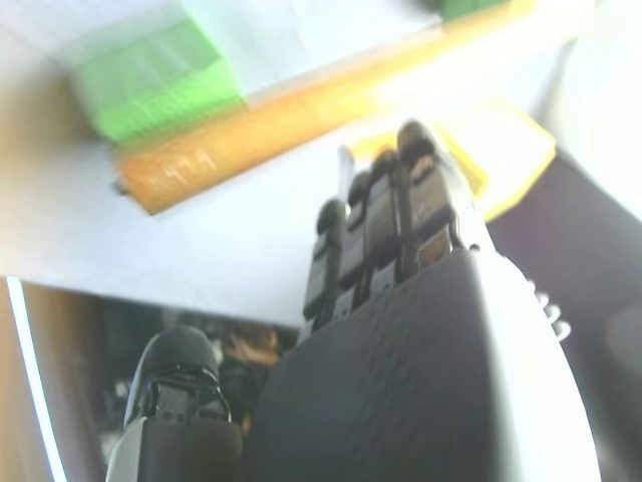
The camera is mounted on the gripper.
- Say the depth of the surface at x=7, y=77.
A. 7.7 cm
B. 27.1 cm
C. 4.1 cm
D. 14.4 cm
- D. 14.4 cm
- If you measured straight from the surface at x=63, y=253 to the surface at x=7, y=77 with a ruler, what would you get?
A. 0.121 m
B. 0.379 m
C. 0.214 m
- A. 0.121 m
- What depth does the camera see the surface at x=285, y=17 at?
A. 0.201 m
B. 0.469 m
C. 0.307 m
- A. 0.201 m
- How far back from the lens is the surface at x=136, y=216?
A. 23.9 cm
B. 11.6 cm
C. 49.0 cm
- A. 23.9 cm
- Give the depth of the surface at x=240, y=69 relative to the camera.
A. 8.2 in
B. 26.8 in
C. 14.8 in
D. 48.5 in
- A. 8.2 in
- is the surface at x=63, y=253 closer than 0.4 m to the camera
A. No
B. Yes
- B. Yes
